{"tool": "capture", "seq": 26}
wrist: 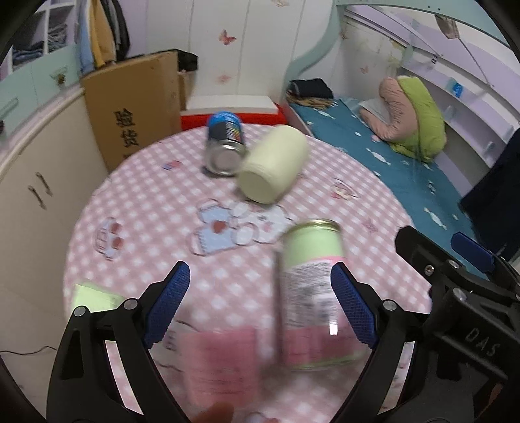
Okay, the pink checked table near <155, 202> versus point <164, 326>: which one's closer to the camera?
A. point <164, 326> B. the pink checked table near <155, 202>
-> A.
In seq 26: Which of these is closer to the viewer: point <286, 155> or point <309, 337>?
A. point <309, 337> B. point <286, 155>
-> A.
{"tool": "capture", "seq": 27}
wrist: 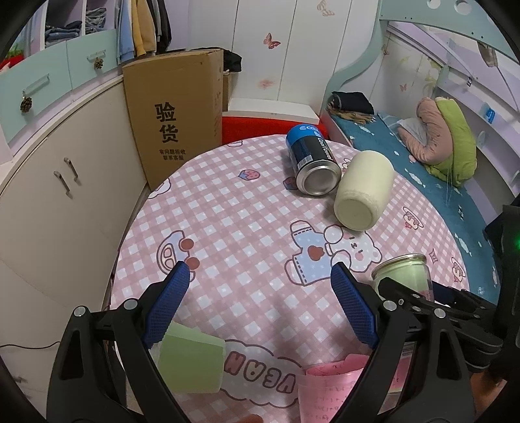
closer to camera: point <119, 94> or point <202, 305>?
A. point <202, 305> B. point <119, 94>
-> A.
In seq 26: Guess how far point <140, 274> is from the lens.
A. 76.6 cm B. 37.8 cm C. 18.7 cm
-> C.
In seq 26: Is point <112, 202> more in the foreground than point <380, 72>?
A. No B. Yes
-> B.
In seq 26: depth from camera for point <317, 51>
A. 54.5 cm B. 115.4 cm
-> B.
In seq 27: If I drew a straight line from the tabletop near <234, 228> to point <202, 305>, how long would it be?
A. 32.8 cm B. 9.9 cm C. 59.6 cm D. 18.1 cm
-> B.
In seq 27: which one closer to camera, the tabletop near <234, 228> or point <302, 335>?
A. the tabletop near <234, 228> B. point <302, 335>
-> B.
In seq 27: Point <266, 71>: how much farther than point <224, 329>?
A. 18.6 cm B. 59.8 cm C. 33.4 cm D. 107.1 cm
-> D.
